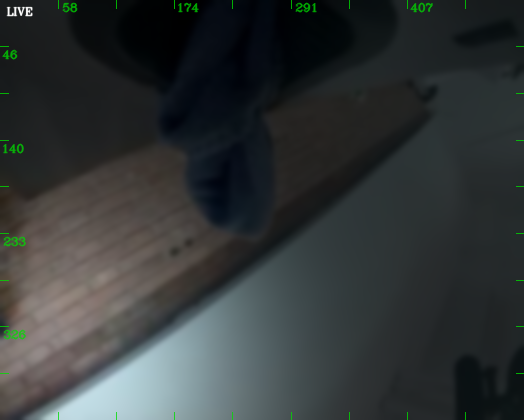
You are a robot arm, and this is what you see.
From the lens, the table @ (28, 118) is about 342 millimetres away.
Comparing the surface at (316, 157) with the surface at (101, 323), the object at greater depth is the surface at (316, 157).
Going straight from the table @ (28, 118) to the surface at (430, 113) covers 4568 millimetres.
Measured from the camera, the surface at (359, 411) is 1110 millimetres away.
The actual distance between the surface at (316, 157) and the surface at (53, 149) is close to 1343 millimetres.
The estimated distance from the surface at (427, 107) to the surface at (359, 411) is 4236 millimetres.
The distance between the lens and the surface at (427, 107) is 3368 millimetres.
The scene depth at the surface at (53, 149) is 495 millimetres.
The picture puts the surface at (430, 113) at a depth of 3296 millimetres.
